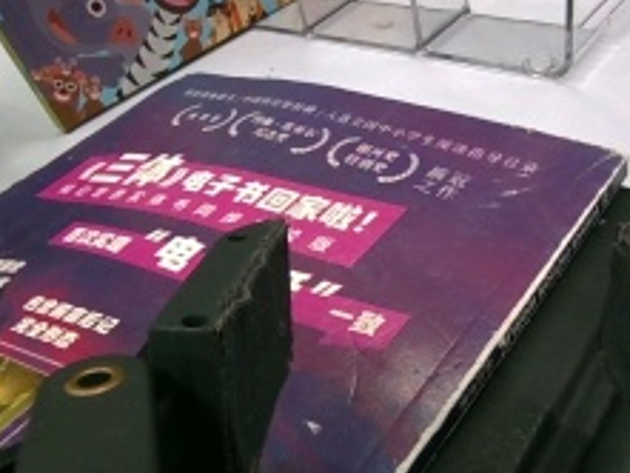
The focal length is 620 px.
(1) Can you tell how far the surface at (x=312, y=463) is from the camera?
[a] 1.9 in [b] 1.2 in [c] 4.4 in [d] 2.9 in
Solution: [c]
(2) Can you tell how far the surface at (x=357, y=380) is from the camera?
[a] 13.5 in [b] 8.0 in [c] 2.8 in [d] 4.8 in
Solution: [d]
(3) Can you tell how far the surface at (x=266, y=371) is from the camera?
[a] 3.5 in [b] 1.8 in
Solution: [a]
